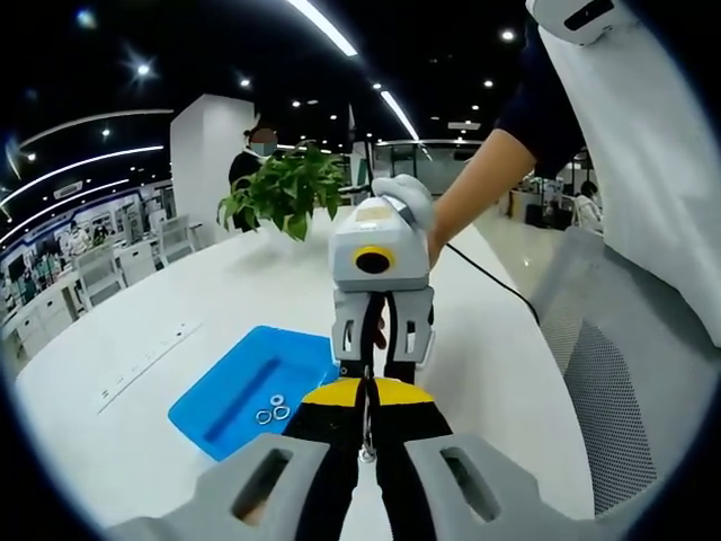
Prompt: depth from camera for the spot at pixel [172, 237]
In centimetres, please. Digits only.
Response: 202.1

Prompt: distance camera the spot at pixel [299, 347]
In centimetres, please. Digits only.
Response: 25.4

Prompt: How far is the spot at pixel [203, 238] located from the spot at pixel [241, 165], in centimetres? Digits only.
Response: 185.6

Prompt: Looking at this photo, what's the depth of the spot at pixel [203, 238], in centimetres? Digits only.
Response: 257.2

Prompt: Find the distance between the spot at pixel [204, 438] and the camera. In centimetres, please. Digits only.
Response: 14.9

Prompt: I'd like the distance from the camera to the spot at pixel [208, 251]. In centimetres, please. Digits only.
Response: 89.2

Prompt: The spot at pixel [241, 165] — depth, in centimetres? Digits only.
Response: 128.9

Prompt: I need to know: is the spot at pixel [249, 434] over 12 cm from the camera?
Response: yes

